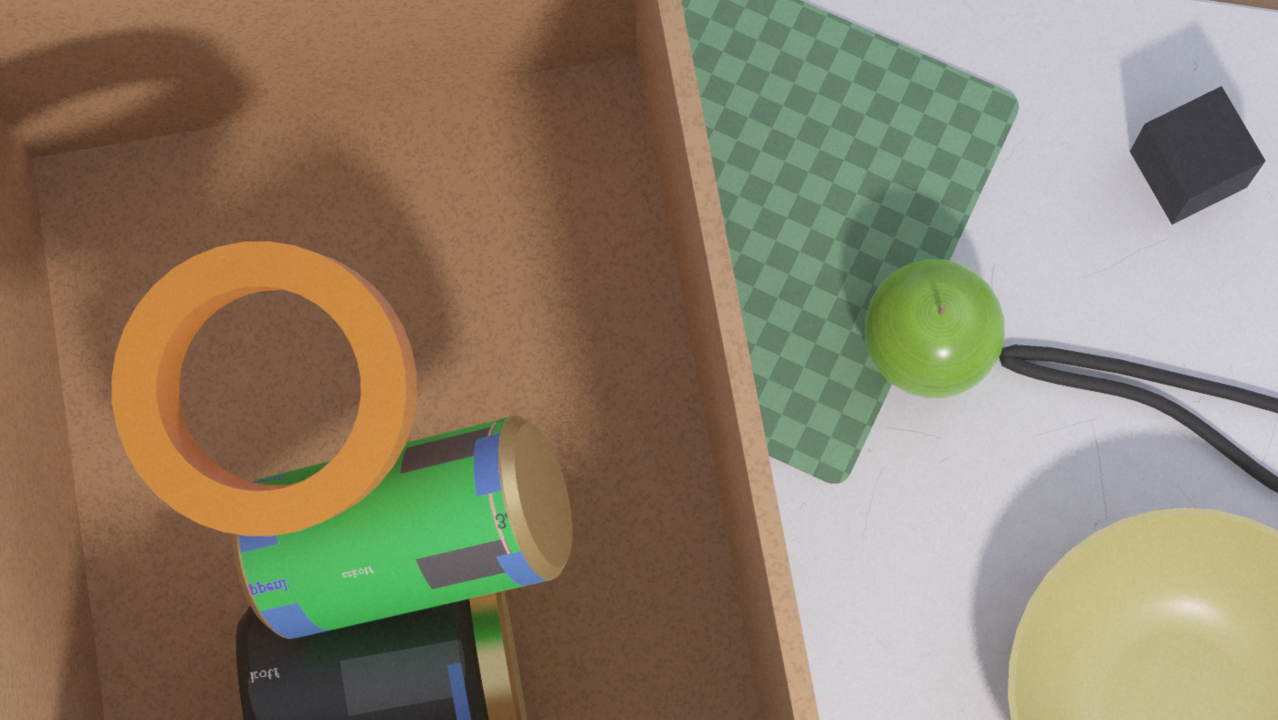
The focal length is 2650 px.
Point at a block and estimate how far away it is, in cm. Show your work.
Location: (1197, 154)
Edge pixels: (1147, 183), (1246, 127)
Size in pixels = √((1246 − 1147)² + (183 − 127)²) = 114 px
Real size ≈ 5.2 cm
Depth = focal length × real size / size in pixels = 2650 × 5.2 / 114 = 120.9 cm
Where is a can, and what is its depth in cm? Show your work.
Location: (418, 534)
Edge pixels: (235, 565), (566, 490)
Size in pixels = √((566 − 235)² + (565 − 490)²) = 339 px
Real size ≈ 13.3 cm
Depth = focal length × real size / size in pixels = 2650 × 13.3 / 339 = 104.0 cm
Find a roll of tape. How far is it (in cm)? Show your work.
Location: (158, 388)
Edge pixels: (120, 342), (407, 438)
Size in pixels = √((407 − 120)² + (438 − 342)²) = 303 px
Real size ≈ 11.2 cm
Depth = focal length × real size / size in pixels = 2650 × 11.2 / 303 = 98.0 cm
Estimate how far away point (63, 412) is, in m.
1.187
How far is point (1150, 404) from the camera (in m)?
1.188
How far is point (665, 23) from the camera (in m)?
1.002
